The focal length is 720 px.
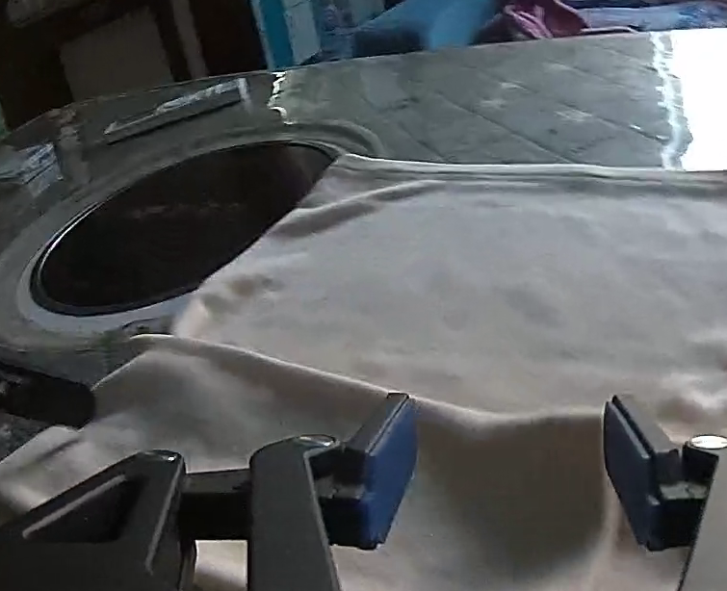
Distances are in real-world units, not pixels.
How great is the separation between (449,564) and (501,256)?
6.82 inches

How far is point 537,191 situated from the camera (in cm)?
36.6

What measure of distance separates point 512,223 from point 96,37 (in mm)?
2497

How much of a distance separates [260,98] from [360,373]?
0.49 metres

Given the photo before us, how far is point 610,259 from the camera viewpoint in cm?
29.4

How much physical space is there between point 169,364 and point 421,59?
0.50 meters

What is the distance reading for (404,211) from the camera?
0.39 metres

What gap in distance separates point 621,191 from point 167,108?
52.0 centimetres

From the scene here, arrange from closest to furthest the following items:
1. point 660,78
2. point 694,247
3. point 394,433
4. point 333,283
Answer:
point 394,433, point 694,247, point 333,283, point 660,78

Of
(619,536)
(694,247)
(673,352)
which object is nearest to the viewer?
(619,536)

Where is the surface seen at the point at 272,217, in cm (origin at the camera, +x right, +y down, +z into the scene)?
(-5.8, -4.8, 44.3)

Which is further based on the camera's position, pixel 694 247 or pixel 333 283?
pixel 333 283

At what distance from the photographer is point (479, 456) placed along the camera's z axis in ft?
0.66

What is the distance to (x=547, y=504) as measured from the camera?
181 millimetres

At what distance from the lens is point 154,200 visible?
531 mm

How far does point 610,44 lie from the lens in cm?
58.2

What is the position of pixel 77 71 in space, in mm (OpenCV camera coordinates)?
(-1132, -816, 2492)

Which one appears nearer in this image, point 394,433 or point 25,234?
point 394,433

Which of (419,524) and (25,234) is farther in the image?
(25,234)

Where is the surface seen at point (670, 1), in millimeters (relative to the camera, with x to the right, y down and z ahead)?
(741, -732, 1537)

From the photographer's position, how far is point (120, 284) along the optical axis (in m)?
0.42

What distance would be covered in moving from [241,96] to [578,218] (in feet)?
1.53

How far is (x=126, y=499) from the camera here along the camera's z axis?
0.300ft
